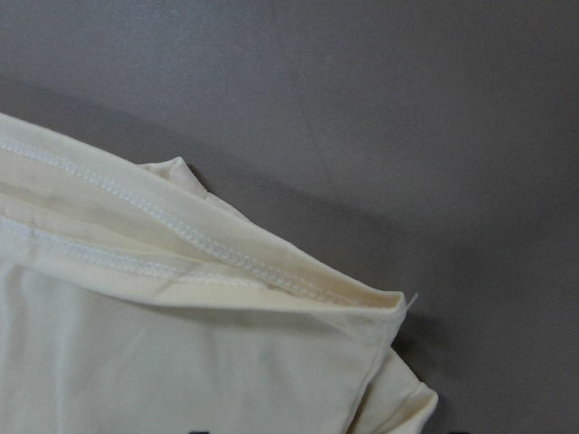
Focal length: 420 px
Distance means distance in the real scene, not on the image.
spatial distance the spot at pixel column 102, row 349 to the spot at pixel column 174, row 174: 8 cm
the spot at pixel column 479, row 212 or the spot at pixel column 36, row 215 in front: the spot at pixel column 479, row 212
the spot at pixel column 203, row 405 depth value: 17 cm
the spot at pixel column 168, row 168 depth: 18 cm
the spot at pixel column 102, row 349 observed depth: 19 cm
